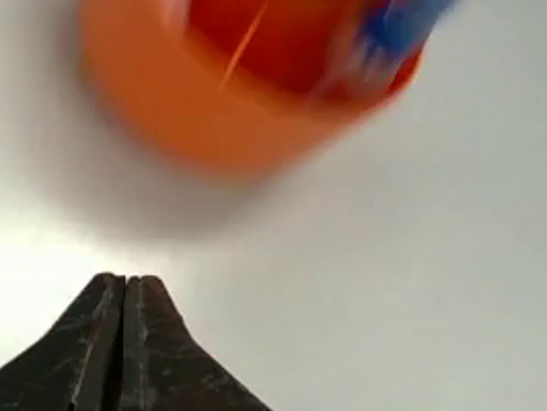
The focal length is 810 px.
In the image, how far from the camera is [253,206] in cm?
40.6

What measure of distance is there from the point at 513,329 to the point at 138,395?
1.369ft

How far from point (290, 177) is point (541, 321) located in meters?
0.177

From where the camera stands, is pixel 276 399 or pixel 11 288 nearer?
pixel 11 288

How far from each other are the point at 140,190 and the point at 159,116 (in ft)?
0.122

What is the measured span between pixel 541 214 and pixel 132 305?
441 millimetres

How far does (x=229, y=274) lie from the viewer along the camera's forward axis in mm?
386

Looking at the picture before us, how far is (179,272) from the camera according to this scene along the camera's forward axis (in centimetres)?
37.2

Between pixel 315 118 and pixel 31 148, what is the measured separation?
126mm

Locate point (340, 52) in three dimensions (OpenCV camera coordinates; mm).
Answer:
(27, -64, 343)

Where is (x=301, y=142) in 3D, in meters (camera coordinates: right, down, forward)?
(0.012, -0.029, 0.373)

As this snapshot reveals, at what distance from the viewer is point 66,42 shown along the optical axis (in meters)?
0.379

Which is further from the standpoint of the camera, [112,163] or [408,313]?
[408,313]

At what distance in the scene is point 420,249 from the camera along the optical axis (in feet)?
1.497

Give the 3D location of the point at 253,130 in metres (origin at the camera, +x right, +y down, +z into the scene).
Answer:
(-0.009, -0.033, 0.356)

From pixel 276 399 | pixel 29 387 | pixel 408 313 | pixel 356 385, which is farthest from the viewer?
pixel 408 313

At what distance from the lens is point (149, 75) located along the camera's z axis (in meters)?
0.345

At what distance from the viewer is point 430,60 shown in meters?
0.515

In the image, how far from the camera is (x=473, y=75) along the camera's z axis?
0.531 meters

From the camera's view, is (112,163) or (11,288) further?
(112,163)

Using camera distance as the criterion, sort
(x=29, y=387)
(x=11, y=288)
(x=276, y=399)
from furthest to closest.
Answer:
(x=276, y=399)
(x=11, y=288)
(x=29, y=387)

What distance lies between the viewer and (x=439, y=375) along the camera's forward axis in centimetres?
43.4

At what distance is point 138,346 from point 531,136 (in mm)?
478
